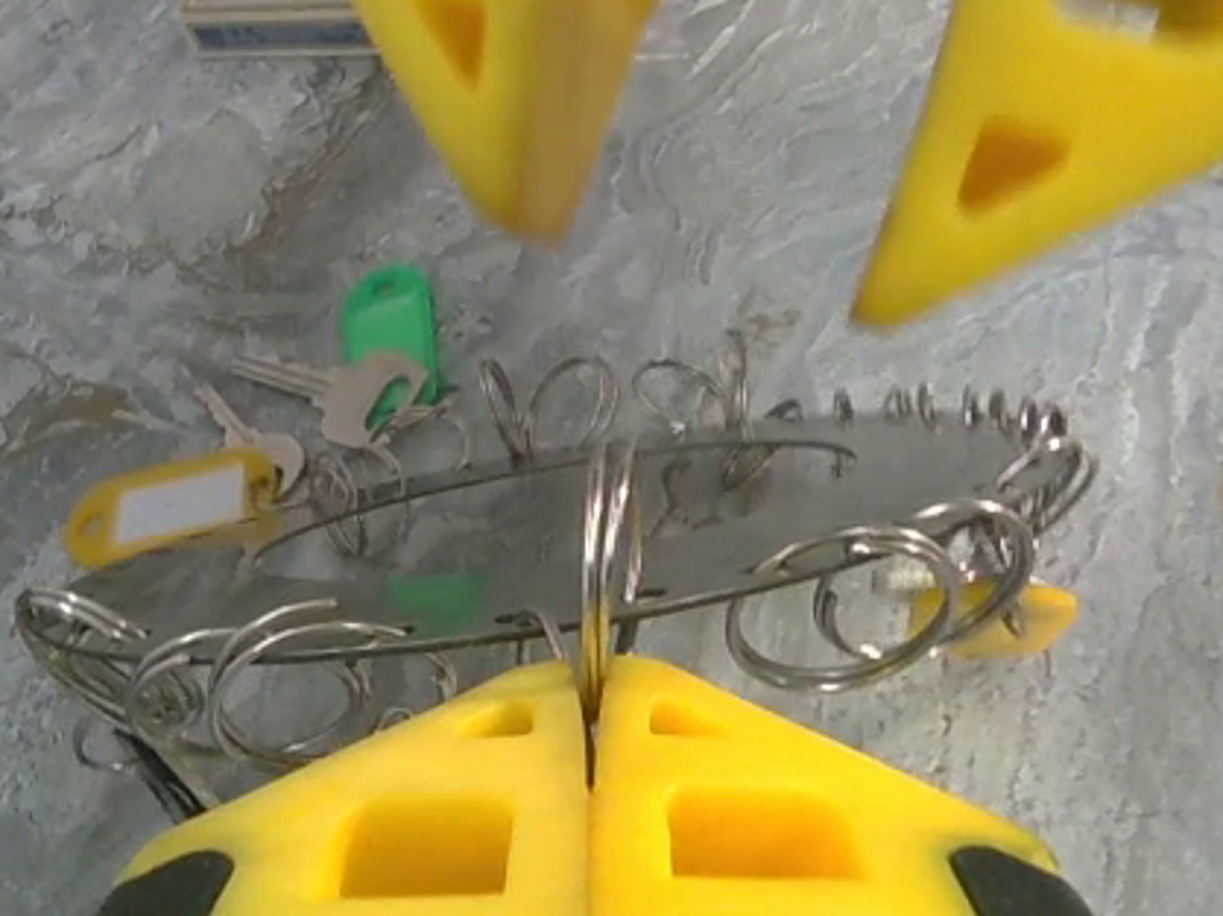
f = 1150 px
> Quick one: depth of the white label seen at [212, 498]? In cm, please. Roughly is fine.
The z-distance from the camera to the white label seen at [212, 498] is 24 centimetres.
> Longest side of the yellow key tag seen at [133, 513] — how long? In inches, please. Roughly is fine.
The maximum extent of the yellow key tag seen at [133, 513] is roughly 2 inches.
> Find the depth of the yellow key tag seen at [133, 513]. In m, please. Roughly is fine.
The camera is separated from the yellow key tag seen at [133, 513] by 0.25 metres.
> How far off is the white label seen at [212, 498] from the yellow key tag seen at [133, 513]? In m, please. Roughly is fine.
Between the yellow key tag seen at [133, 513] and the white label seen at [212, 498], the distance is 0.02 metres.
